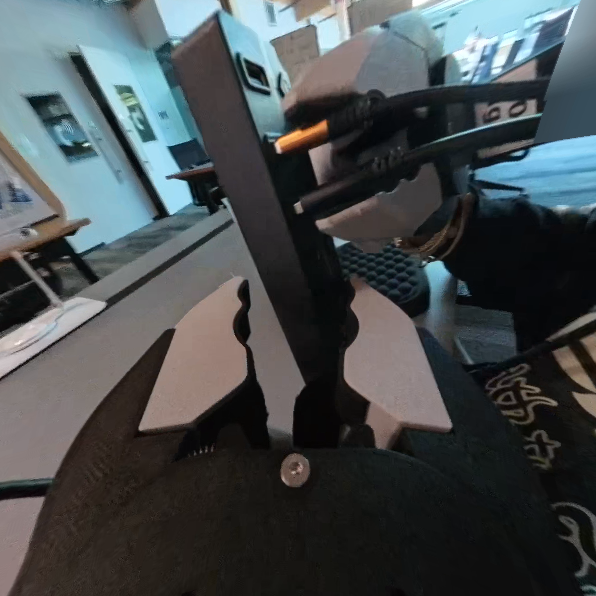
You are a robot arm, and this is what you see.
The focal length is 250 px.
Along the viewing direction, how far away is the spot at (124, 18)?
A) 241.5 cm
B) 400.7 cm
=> B) 400.7 cm
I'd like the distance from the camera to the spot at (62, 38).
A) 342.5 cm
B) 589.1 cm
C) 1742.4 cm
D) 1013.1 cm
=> A) 342.5 cm
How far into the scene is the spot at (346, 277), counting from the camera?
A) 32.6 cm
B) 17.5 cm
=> A) 32.6 cm
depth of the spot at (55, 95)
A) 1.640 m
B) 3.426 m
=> B) 3.426 m
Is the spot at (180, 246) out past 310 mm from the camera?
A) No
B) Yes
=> B) Yes
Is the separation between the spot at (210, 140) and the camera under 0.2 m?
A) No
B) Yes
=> B) Yes
